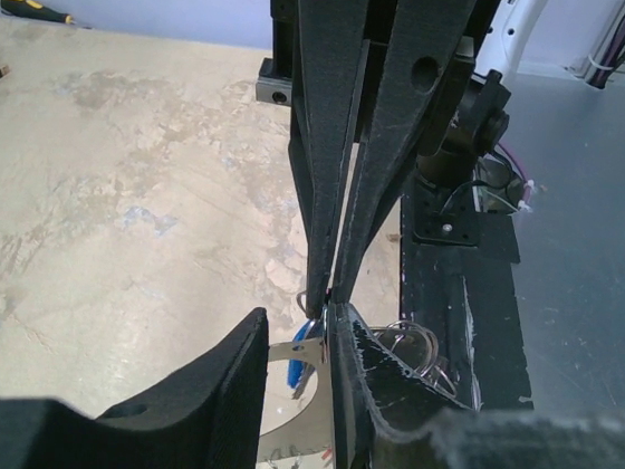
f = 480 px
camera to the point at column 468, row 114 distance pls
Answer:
approximately 43.5 cm
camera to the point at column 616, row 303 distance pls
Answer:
approximately 46.5 cm
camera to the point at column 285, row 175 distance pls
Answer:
approximately 55.9 cm
